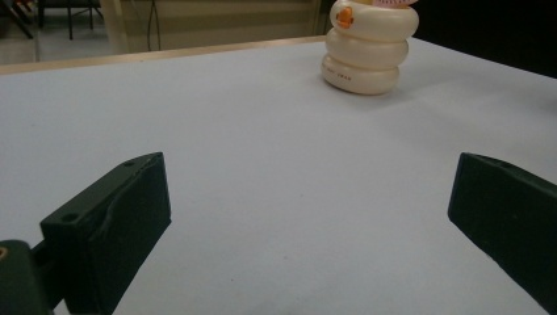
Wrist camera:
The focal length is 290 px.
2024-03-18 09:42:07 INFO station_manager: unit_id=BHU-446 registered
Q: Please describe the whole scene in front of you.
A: Two dark gripper fingers are open above a pale, mostly bare tabletop. Toward the far side stands a cream object shaped like stacked rings, with a small orange mark on it. Beyond the table edge, parts of a room with a floor and some furniture legs can be seen.
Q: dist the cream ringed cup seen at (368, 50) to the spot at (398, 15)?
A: 46 mm
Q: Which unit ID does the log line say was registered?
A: The log line says the registered unit ID was BHU-446.
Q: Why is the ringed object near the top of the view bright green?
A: It isn't green; the ringed object is cream-coloured.
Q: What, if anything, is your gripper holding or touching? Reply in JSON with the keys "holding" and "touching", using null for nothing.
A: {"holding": null, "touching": null}
